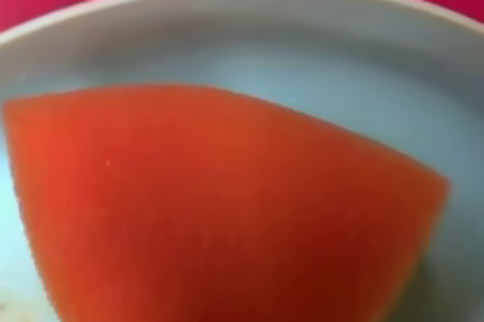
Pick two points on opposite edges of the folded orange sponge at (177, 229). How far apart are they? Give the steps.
Real size: about 5.7 cm
Endpoints: (53, 304), (345, 130)
Size in the image = sqrt((345 - 53)^2 + (304 - 130)^2) = 340 px
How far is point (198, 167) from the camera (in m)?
0.095
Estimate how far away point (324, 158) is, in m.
0.106
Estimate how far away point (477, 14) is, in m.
0.119
